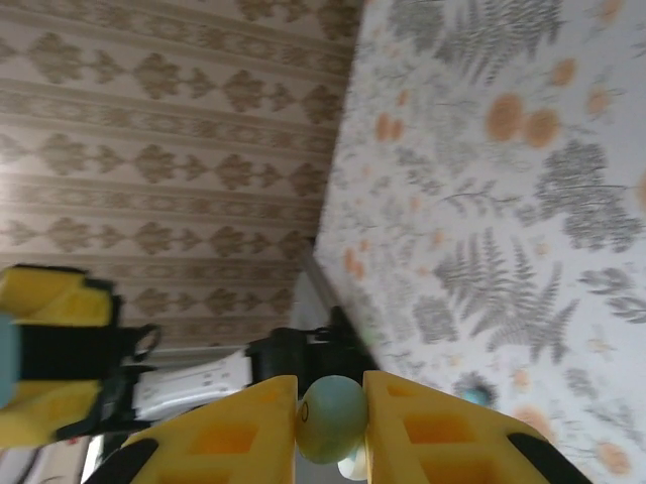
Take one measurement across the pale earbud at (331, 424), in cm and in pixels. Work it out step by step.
True span ~ 1.7 cm
Edge pixels: (331, 461), (333, 375)
Apparent span = sqrt((333 - 331)**2 + (461 - 375)**2) = 86 px
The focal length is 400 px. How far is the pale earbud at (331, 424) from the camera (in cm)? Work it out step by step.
Depth = focal length * true span / apparent span = 400 * 1.7 / 86 = 7.9 cm
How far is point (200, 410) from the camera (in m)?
0.07
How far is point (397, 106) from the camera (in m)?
0.49
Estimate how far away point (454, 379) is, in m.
0.37
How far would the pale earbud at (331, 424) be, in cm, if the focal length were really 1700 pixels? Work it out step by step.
Depth = focal length * true span / apparent span = 1700 * 1.7 / 86 = 33.6 cm
